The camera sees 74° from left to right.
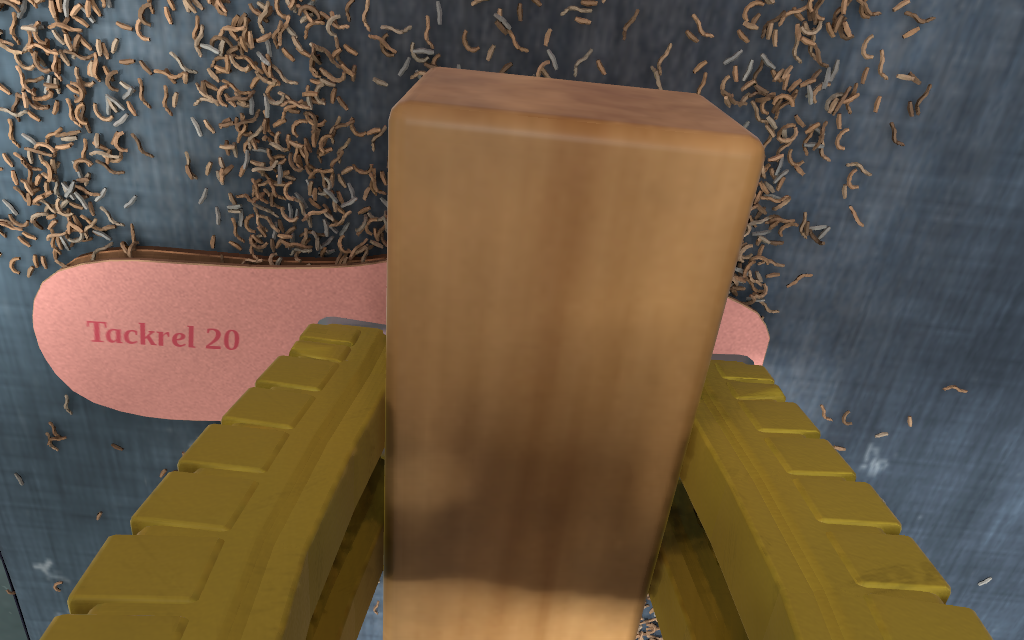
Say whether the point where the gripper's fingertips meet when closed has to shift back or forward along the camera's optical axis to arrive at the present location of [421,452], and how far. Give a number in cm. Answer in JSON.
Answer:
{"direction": "back", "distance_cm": 2.7}

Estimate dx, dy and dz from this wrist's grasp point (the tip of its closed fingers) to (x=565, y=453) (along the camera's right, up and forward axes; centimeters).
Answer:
(0.6, 0.3, -2.7)

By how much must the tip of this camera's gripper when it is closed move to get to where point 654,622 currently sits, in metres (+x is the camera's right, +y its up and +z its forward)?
(0.061, -0.111, 0.162)

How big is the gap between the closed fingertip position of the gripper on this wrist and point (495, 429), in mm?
31

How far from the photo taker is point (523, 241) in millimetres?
99

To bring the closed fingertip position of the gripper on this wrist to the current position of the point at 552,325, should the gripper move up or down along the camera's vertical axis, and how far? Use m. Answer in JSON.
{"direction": "up", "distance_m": 0.025}

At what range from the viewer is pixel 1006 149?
0.209 meters

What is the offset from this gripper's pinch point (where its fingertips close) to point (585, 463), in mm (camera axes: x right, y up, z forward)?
(10, 1, -27)

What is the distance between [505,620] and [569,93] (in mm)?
101

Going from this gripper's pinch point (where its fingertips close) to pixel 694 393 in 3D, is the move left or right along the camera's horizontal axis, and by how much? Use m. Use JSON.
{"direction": "right", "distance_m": 0.027}

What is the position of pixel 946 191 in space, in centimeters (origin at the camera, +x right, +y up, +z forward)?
(13.7, 4.1, 21.5)

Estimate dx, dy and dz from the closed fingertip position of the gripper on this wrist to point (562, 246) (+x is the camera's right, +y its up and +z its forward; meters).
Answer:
(0.004, 0.036, -0.045)

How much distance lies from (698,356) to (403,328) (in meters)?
0.047

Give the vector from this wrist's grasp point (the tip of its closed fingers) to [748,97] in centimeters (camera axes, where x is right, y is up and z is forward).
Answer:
(6.7, 9.1, 5.6)

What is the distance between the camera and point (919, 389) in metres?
0.249

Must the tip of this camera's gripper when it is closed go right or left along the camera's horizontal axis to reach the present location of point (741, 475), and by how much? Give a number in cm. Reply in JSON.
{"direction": "right", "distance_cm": 3.2}

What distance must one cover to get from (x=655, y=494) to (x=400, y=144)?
74 mm

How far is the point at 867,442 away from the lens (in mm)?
260

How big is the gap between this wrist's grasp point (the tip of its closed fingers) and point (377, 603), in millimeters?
198

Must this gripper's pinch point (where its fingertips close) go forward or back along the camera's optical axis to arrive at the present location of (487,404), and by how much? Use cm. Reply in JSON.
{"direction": "back", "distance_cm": 3.2}
